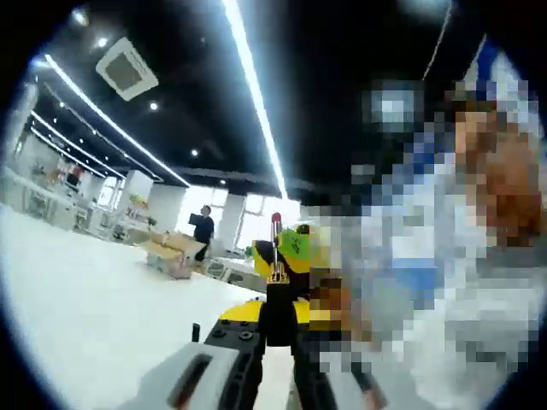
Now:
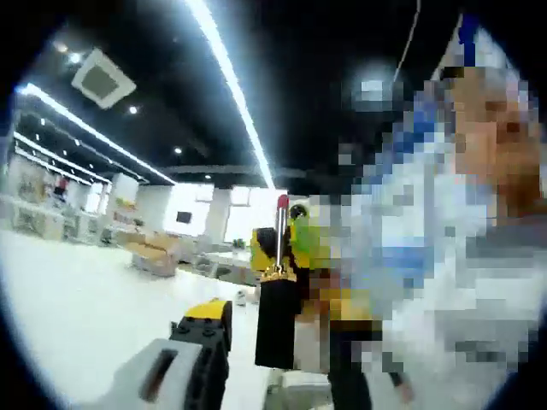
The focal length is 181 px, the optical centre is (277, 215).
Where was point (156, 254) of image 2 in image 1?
[172, 254]
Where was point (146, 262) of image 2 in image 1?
[162, 262]
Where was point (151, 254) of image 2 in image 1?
[166, 255]
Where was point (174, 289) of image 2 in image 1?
[189, 292]
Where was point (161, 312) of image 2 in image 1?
[178, 314]
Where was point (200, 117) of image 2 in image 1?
[219, 122]
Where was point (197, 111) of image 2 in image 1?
[216, 115]
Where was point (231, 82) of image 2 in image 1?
[253, 88]
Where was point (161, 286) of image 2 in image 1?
[177, 288]
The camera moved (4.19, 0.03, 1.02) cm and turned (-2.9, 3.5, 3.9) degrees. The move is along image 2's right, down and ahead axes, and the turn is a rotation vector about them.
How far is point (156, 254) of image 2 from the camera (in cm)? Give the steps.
Same point in image 1: (172, 254)
Lens distortion: too large to triangulate
Depth ≈ 65.1 cm
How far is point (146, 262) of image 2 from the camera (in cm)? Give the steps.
Same point in image 1: (162, 262)
Lens distortion: too large to triangulate
Depth ≈ 66.6 cm
